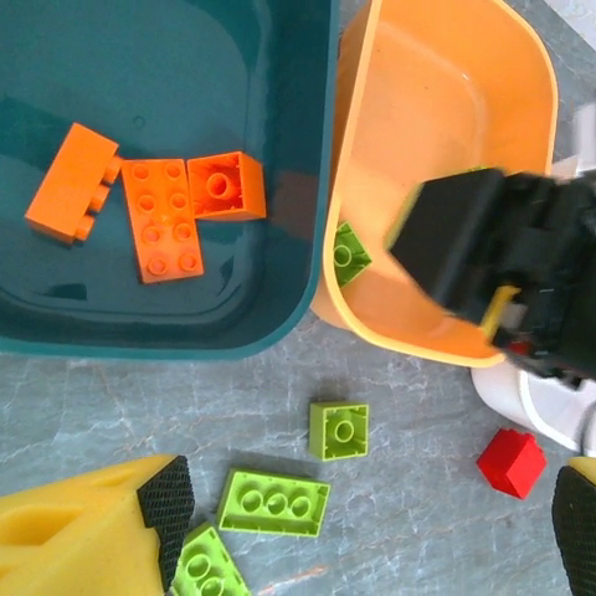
Input: I'd like the real length of the orange lego seen at (87, 164), please. Round it. Answer in a sentence.
Output: It measures roughly 2 inches.
Input: So how far away from us is the orange lego seen at (87, 164) in this picture? Round it. Tell me briefly.
Output: Depth: 9 inches.
Input: Is the orange container seen at (448, 87) nearer the camera than the green lego seen at (338, 422), or is it the reverse? Answer in a sentence.
Output: The green lego is in front.
